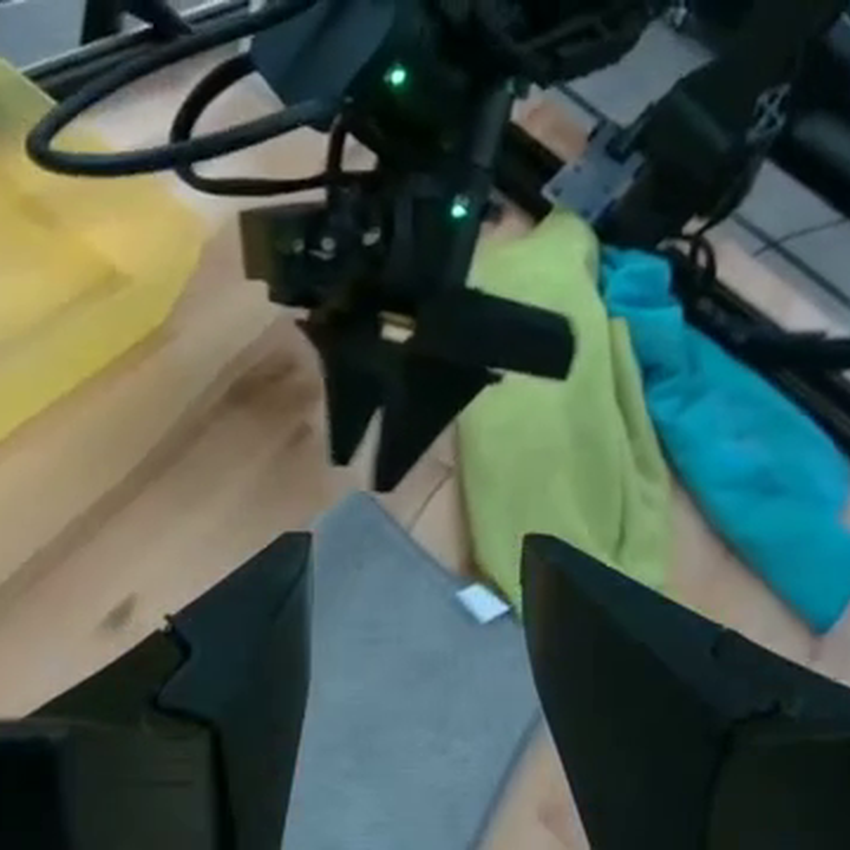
### Shift the hand to face the soft grey microfiber towel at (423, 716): how much over and up or down? A rough figure will do.
26 mm to the right / 203 mm down.

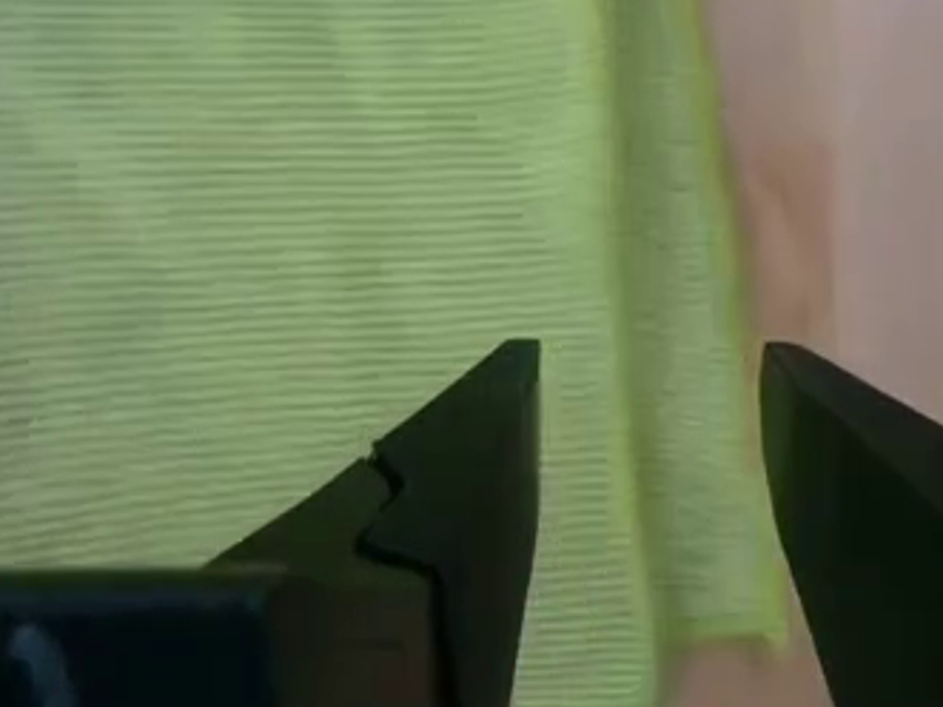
### Shift the hand to face the green towel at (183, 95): how much over and up or down? A rough figure will do.
70 mm to the left / 25 mm up.

